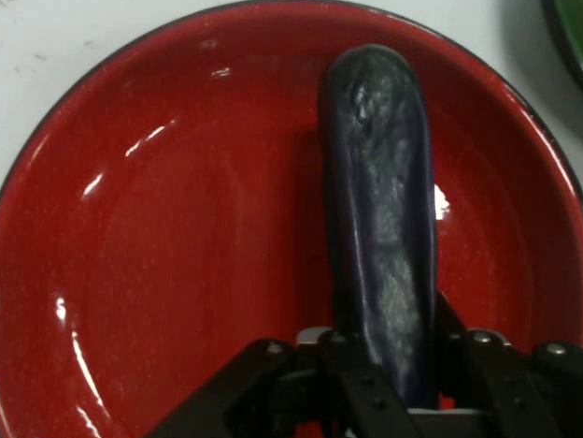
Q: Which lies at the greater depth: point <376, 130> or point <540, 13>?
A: Point <540, 13>
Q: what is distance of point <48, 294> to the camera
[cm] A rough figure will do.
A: 25 cm
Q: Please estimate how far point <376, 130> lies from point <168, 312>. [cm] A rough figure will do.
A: 13 cm
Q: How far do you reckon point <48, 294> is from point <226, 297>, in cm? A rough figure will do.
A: 8 cm
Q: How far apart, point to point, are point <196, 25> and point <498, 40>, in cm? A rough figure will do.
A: 14 cm
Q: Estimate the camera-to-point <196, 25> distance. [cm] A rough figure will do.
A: 24 cm
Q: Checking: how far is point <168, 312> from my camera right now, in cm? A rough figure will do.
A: 25 cm
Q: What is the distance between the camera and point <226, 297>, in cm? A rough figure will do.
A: 25 cm
